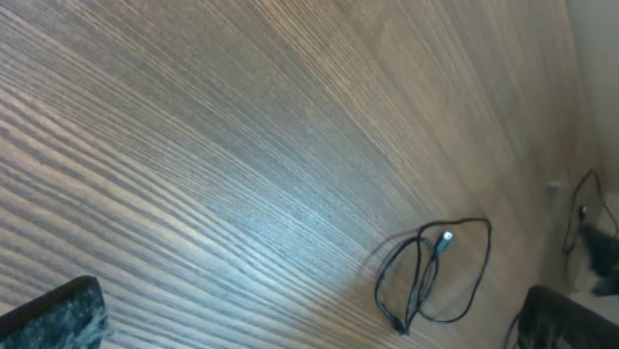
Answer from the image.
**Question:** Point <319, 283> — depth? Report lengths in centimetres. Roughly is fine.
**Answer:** 37 cm, roughly.

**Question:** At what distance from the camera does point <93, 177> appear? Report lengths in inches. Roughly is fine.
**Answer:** That's 9 in.

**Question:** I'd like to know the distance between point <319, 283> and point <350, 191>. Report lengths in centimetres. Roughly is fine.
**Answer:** 8 cm or so.

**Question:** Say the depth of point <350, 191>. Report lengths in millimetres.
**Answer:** About 369 mm.

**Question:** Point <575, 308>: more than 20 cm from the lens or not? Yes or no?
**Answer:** No

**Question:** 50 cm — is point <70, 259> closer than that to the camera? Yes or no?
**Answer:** Yes

